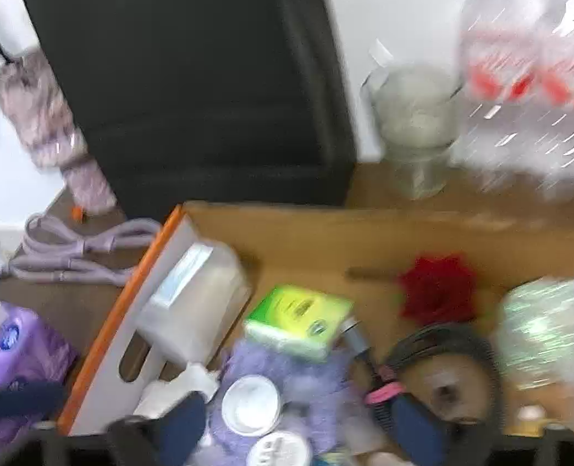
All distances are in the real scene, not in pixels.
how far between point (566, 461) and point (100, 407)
It comes to 0.273 m.

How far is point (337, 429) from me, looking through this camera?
It's 0.236 m away.

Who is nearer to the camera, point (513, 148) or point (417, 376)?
Point (417, 376), by the look of it.

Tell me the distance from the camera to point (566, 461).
About 0.063 m.

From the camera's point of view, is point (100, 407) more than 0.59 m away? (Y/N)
N

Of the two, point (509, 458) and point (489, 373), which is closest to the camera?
Point (509, 458) is nearer.

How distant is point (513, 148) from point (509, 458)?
Just about 0.342 m.

